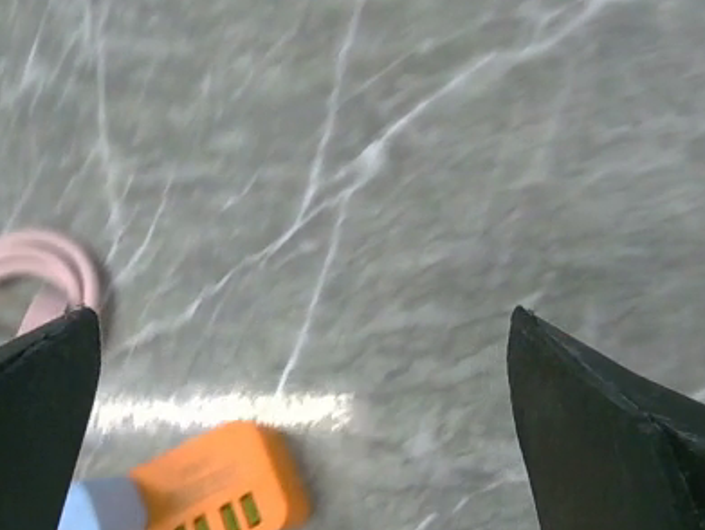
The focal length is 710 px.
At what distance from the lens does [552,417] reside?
12.1 cm

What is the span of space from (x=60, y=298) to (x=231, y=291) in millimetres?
96

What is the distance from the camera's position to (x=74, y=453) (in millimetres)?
138

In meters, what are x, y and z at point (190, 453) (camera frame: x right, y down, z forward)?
(-0.068, 0.079, 0.297)

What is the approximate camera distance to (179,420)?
33.4 centimetres

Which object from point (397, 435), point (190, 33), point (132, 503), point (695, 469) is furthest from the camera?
point (190, 33)

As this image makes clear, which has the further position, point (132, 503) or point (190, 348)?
point (190, 348)

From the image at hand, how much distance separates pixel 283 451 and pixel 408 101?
0.18m

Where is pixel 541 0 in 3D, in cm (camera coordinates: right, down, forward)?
(9.6, -13.5, 36.0)

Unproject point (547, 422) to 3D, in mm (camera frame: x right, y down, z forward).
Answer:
(33, 27, 124)

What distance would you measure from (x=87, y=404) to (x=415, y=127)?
246 mm

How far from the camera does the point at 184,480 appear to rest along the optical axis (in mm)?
294

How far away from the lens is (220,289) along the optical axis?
0.35 m

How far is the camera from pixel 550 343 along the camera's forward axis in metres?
0.12

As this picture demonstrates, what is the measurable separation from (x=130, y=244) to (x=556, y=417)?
292mm

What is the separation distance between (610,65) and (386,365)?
17.9 centimetres

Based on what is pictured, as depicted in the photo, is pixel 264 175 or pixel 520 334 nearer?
pixel 520 334

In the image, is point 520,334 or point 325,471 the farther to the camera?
point 325,471

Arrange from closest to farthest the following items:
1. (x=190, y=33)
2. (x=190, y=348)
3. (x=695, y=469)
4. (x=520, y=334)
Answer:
(x=695, y=469) → (x=520, y=334) → (x=190, y=348) → (x=190, y=33)

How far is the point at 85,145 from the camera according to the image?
0.39 meters

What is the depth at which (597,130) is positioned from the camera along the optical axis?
13.16 inches

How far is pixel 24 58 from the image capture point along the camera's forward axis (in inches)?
16.52
